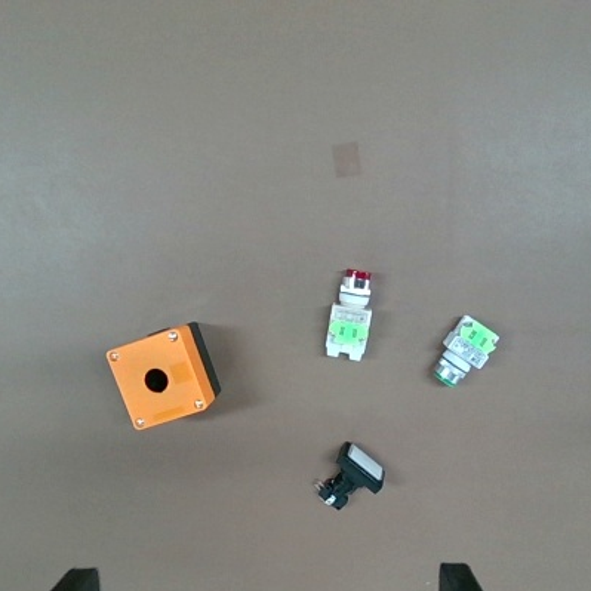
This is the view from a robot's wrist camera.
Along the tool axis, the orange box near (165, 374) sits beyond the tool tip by 14 inches.
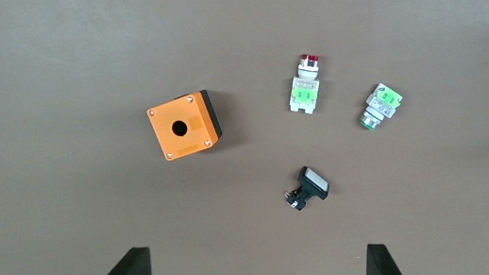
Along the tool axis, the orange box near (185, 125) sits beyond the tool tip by 14 inches.
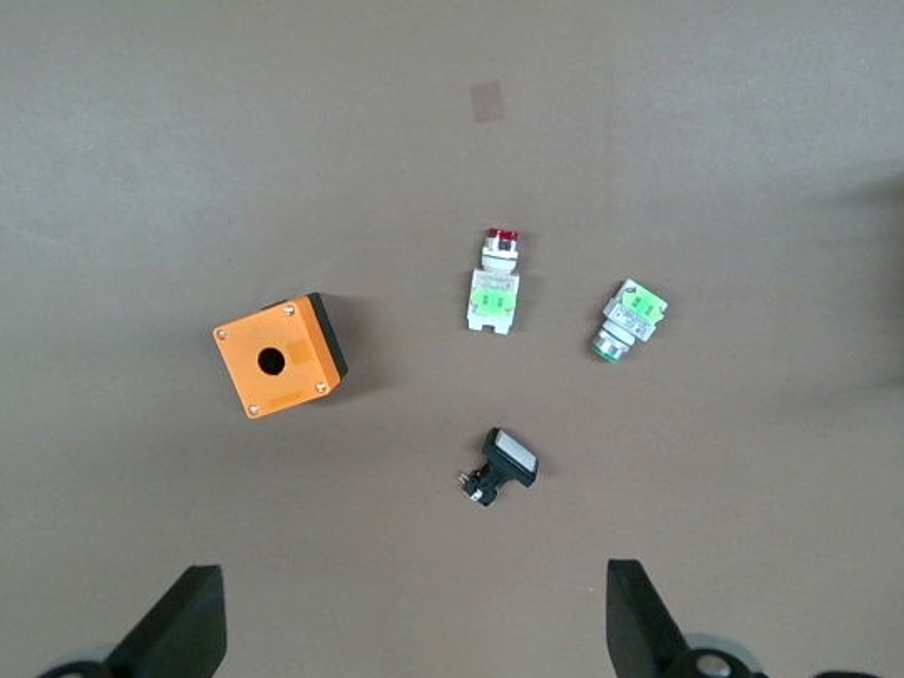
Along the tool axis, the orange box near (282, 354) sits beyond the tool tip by 14 inches.
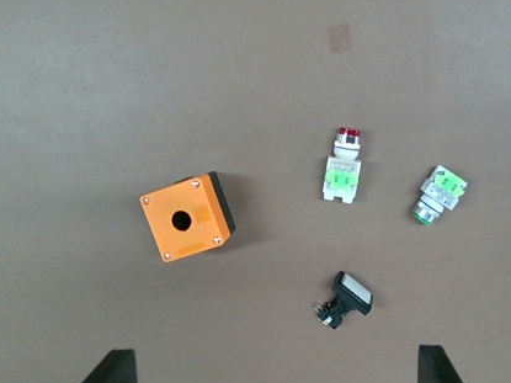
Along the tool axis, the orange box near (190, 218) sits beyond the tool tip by 14 inches.
